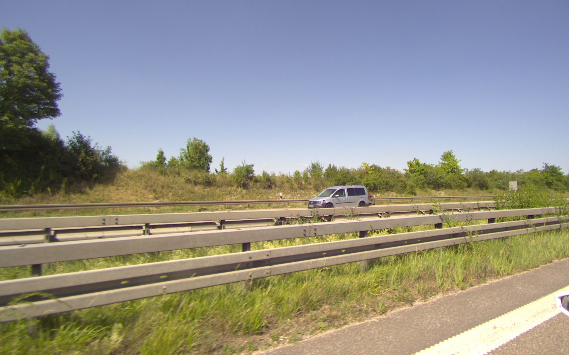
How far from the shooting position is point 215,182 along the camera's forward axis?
31.4 m

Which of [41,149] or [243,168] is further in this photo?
[243,168]

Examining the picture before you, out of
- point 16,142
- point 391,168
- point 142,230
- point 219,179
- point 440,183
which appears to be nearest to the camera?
point 142,230

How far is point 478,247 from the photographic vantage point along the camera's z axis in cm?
541

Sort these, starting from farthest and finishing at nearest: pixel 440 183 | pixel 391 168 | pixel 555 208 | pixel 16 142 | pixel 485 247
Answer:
1. pixel 440 183
2. pixel 391 168
3. pixel 16 142
4. pixel 555 208
5. pixel 485 247

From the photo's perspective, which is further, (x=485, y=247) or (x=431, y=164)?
(x=431, y=164)

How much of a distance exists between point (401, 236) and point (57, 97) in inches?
1185

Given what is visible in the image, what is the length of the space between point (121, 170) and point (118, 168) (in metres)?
0.48

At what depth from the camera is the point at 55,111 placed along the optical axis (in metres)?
23.5

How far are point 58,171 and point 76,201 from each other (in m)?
3.68

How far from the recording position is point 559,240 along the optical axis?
6336mm

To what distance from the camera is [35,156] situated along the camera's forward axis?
74.6 ft

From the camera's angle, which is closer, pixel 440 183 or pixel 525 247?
pixel 525 247

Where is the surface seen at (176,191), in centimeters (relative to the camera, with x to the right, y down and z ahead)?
(-1041, 108, 2752)

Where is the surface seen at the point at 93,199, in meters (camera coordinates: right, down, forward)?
(-14.68, 1.42, 22.15)

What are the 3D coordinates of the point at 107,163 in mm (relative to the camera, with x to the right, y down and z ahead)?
(-16701, -1446, 27193)

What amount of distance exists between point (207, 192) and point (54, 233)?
25.4 m

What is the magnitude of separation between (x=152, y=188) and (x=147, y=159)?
5.43 m

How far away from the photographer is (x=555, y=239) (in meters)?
6.30

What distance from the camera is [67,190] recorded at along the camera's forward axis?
72.0ft

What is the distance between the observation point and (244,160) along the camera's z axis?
3491 cm

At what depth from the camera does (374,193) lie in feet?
71.2

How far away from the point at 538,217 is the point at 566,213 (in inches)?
43.3
